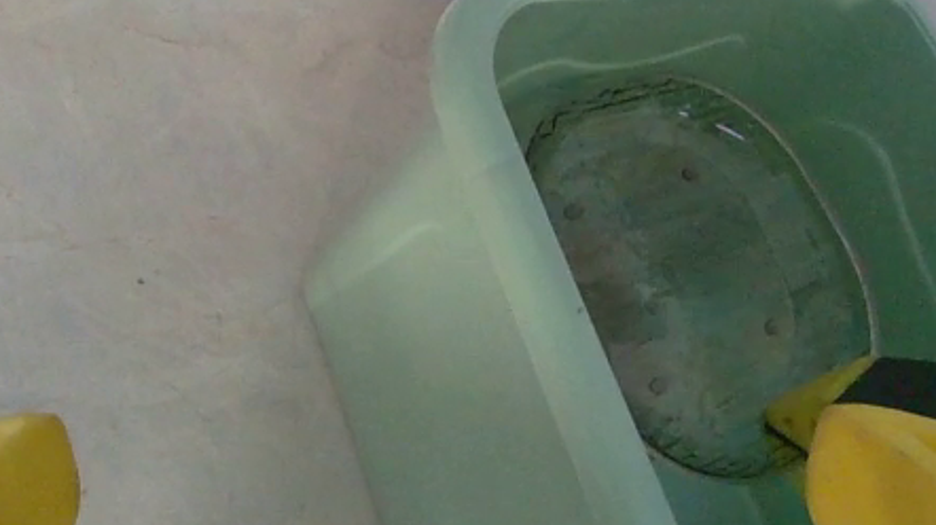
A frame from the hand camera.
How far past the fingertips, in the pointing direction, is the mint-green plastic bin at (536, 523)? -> About 9.3 centimetres
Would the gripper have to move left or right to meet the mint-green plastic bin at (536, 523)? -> Right
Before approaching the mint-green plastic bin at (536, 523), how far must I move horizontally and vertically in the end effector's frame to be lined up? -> 2.9 centimetres to the right, 12.5 centimetres down
